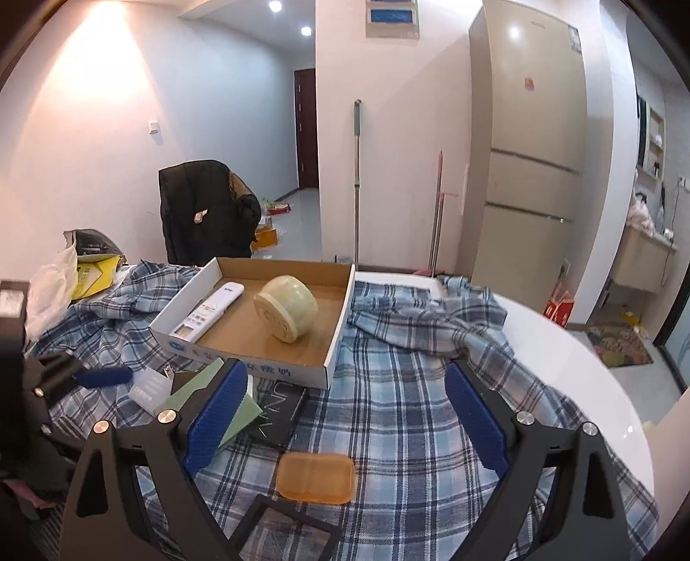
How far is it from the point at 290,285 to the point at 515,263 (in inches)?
49.25

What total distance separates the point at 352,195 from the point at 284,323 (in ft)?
4.928

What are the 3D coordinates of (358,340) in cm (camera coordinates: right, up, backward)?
(1.8, -6.4, -32.0)

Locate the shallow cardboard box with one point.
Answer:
(331, 345)

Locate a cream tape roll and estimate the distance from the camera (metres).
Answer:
[286, 308], 0.272 metres

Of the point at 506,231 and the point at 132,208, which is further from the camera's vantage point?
the point at 132,208

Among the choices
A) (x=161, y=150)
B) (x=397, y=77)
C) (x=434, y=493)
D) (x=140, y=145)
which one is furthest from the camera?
(x=161, y=150)

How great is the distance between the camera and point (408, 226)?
1652 mm

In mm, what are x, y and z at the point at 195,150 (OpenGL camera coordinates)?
(-1347, 1244, -1894)

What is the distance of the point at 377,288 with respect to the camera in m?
0.414

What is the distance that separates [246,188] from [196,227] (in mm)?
371

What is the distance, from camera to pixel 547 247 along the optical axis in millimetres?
1028

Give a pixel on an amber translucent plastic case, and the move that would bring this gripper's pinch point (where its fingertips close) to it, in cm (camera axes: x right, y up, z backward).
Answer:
(316, 476), offset (-2.3, -11.6, -4.6)

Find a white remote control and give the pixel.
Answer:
(208, 315)

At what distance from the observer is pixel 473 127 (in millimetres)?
1167

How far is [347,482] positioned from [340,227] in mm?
1697

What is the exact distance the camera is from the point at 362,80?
1231mm

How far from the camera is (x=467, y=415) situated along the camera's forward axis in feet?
0.270

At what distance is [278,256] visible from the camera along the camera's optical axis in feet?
7.143

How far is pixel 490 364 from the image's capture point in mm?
226
